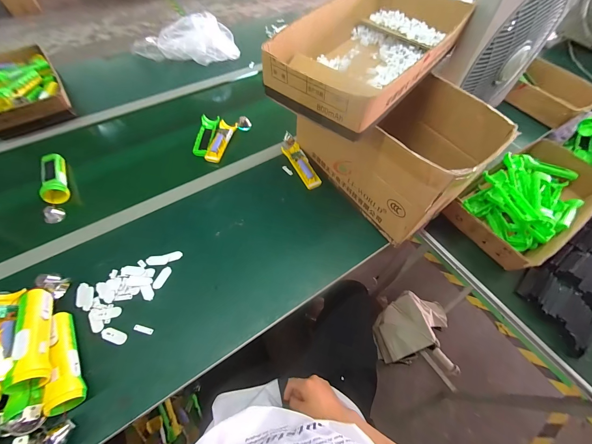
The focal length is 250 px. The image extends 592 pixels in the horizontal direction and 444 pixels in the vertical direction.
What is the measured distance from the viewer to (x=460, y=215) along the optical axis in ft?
2.121

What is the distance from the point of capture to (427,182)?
42.7 centimetres

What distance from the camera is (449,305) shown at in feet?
4.260

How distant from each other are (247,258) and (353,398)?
0.402m

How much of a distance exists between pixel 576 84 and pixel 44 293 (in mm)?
1684

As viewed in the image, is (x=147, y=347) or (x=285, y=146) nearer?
(x=147, y=347)

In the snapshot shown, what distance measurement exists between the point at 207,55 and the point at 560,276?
4.478 ft

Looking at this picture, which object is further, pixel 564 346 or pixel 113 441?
pixel 113 441

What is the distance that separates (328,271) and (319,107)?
1.208 ft

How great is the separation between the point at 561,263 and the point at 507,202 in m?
0.198

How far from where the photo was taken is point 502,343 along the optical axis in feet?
4.014

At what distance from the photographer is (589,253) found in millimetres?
636

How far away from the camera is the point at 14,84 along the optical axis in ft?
2.712

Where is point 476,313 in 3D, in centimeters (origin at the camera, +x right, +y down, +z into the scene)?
(94.0, 47.5, 130.1)

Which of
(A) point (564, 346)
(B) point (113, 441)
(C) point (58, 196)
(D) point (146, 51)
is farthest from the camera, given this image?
(D) point (146, 51)

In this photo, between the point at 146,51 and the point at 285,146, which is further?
the point at 146,51

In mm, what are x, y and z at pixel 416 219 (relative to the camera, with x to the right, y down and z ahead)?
(243, -5, 503)

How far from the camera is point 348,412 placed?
0.463 m

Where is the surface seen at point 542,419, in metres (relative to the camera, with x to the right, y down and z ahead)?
(1.122, 0.899, 1.137)

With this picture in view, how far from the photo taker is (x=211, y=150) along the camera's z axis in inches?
29.31

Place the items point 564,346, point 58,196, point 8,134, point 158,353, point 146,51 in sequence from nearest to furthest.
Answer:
point 158,353 → point 564,346 → point 58,196 → point 8,134 → point 146,51

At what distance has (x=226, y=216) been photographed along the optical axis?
0.628 metres

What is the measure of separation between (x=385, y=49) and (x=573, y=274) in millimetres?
703
